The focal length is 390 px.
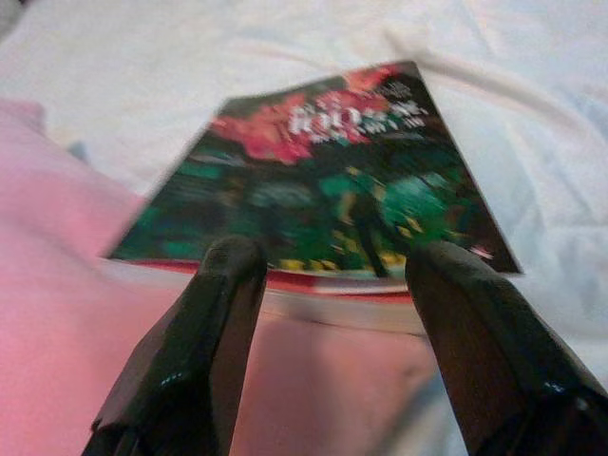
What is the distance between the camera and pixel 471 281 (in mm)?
77

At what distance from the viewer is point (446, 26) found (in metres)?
0.277

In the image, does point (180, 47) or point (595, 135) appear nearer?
point (595, 135)

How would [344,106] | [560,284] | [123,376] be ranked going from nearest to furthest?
[123,376]
[560,284]
[344,106]

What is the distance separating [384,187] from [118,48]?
1.442ft

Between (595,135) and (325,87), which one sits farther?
(325,87)

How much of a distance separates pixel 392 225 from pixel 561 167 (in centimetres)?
12.0

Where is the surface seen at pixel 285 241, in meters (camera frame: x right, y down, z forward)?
(-0.008, 0.005, 0.143)

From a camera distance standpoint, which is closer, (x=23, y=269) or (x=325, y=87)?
(x=23, y=269)

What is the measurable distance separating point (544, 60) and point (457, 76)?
0.052 metres

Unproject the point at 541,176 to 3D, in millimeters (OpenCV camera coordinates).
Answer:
(121, -28, 201)

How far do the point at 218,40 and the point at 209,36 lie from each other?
0.020 m

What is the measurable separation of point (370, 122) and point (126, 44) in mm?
386

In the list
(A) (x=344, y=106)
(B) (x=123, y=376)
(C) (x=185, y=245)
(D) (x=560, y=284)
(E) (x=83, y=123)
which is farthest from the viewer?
(E) (x=83, y=123)

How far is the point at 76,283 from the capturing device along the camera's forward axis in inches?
5.79

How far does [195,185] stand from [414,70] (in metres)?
0.168

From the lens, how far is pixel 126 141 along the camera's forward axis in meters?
0.336

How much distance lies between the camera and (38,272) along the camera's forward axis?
0.145 metres

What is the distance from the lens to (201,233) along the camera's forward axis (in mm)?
151

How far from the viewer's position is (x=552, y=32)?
0.816 feet

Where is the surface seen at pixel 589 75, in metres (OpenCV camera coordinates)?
(0.165, -0.091, 0.227)

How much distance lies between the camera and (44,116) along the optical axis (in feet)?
1.395

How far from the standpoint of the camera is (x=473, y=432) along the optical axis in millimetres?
74
